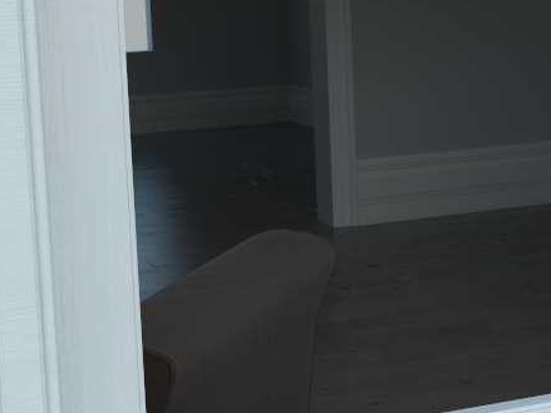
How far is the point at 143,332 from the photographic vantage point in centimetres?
174

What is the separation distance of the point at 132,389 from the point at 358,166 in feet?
16.6

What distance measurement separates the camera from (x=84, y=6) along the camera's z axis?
0.97 meters

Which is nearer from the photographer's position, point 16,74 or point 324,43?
point 16,74

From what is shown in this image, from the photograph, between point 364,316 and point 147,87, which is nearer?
point 364,316

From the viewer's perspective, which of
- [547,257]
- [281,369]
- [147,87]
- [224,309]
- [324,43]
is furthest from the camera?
[147,87]

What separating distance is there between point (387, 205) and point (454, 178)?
43cm

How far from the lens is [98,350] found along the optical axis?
40.4 inches

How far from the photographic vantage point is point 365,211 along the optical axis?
6.11 metres

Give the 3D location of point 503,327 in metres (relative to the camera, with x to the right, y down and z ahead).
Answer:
(0.86, 0.45, 4.28)

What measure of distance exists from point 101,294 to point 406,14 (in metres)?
5.22

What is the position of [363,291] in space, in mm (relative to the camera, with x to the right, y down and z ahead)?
(373, 360, 4820)

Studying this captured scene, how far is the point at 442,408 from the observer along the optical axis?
3512 millimetres

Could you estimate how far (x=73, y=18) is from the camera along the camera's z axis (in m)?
0.97

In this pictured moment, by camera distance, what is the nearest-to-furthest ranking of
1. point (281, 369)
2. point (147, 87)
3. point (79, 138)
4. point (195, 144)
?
point (79, 138) < point (281, 369) < point (195, 144) < point (147, 87)

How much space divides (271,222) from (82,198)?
5.27m

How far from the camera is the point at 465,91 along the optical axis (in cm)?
624

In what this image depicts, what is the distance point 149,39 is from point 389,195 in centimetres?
485

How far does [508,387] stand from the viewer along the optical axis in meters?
3.67

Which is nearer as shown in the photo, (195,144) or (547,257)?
(547,257)

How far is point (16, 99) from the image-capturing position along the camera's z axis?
2.68ft

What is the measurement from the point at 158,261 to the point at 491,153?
2.06 m

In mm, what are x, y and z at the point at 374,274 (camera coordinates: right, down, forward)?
(445, 302, 5097)
